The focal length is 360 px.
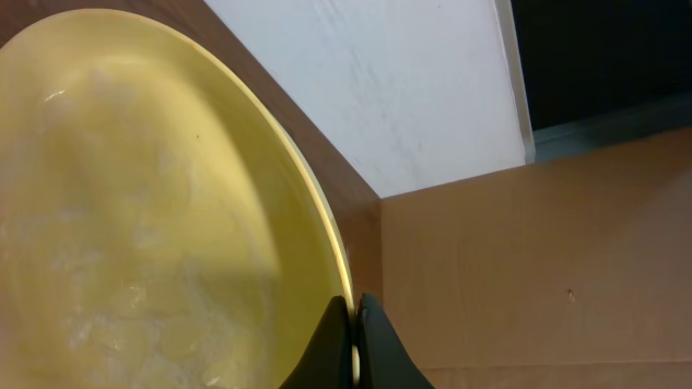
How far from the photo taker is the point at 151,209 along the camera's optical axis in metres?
0.126

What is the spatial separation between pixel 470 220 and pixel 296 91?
480mm

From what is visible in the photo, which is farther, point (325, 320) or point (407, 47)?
point (407, 47)

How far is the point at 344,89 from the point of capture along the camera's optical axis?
63.5cm

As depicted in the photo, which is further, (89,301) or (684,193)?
(684,193)

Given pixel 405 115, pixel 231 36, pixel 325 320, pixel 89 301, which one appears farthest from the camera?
pixel 405 115

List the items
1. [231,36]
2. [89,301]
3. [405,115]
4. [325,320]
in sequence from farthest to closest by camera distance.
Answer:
1. [405,115]
2. [231,36]
3. [89,301]
4. [325,320]

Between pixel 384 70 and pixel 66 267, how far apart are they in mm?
552

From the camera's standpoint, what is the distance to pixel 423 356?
2.381ft

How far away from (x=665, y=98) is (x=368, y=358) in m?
0.903

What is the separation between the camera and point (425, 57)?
0.576 metres

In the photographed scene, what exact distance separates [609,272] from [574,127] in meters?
0.302

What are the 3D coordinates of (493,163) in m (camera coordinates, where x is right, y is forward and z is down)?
(0.342, 0.820, -0.072)

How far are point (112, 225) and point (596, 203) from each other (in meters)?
0.824

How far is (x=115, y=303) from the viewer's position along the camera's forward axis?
5.05 inches

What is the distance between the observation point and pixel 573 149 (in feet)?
2.506

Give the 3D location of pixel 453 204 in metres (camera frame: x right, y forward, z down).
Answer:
(0.257, 0.850, 0.025)

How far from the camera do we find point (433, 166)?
83.4 cm

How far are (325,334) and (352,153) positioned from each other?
0.735 m

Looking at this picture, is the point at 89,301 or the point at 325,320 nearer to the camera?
the point at 325,320

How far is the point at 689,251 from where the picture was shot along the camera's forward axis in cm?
60.7

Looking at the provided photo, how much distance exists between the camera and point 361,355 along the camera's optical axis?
2.65 inches

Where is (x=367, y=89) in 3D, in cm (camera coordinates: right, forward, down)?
(3.9, 63.5, -18.9)
